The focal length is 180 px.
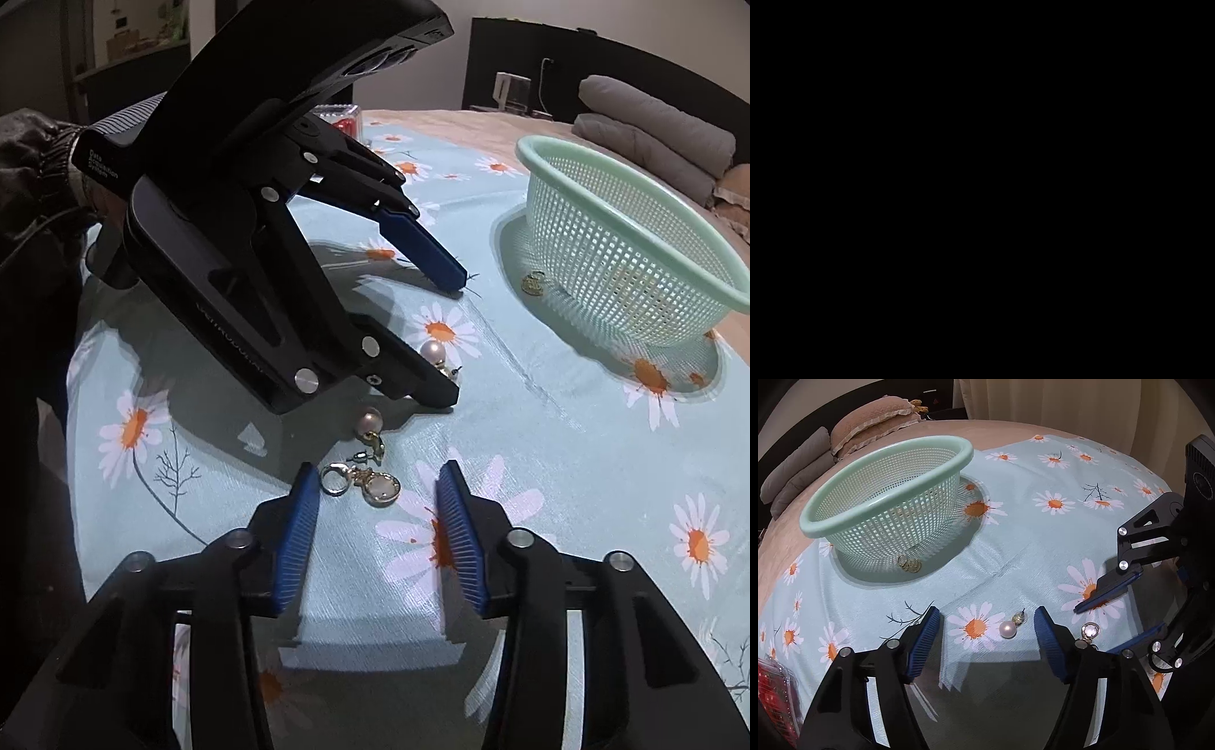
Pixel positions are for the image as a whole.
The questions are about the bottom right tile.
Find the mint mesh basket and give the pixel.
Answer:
(815,524)

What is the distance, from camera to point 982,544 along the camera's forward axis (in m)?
0.166

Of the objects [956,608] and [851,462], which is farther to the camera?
[851,462]

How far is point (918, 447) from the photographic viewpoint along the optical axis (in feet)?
0.666

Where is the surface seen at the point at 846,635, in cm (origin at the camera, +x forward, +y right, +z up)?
(10.9, -12.4, -6.3)

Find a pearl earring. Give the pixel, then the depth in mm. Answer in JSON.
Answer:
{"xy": [1007, 630], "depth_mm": 113}

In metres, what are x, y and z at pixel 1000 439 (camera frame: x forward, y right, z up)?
(0.361, 0.037, 0.316)

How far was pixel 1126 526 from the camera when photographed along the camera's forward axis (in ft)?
0.336

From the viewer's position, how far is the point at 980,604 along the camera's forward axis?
0.427ft

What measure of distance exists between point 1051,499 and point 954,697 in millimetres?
232

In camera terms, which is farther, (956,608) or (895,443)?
(895,443)

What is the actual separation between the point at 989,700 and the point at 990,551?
0.123m

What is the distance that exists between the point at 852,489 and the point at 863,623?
0.658 feet

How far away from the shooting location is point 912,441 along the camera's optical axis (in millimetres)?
198

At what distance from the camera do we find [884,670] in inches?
2.19

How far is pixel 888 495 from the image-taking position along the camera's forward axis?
0.290 feet

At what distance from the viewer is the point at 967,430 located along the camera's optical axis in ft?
1.504

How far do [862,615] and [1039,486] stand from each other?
0.854 ft

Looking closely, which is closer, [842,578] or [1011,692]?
[1011,692]
